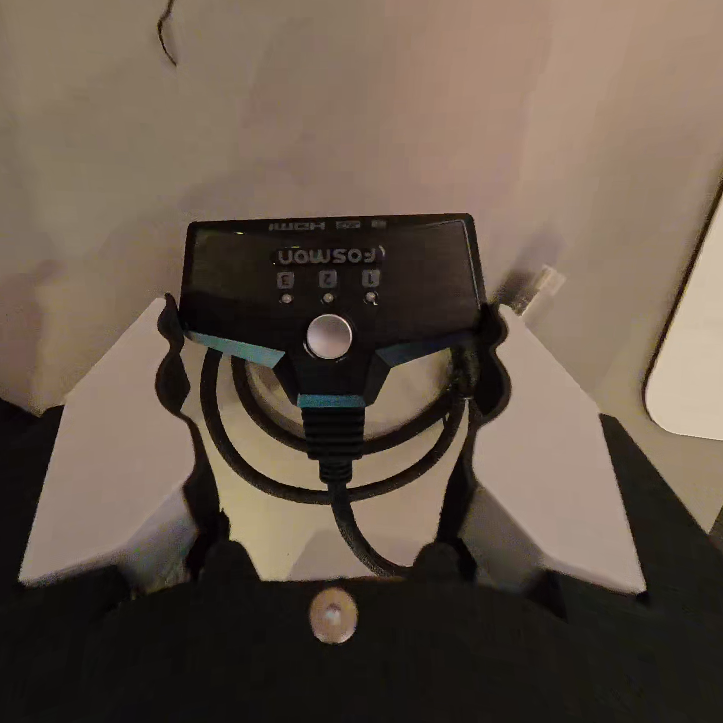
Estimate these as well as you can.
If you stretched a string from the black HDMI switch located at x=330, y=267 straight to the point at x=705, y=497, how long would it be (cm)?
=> 28.8 centimeters
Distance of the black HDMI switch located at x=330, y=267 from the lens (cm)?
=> 12.4 centimeters
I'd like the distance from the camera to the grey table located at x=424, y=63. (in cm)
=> 17.5 centimeters
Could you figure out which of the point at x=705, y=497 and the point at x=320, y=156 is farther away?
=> the point at x=705, y=497
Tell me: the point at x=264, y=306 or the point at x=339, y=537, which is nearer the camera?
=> the point at x=264, y=306
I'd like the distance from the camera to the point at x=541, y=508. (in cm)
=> 7.1 centimeters
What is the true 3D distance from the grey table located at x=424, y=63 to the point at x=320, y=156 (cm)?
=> 6.0 centimeters
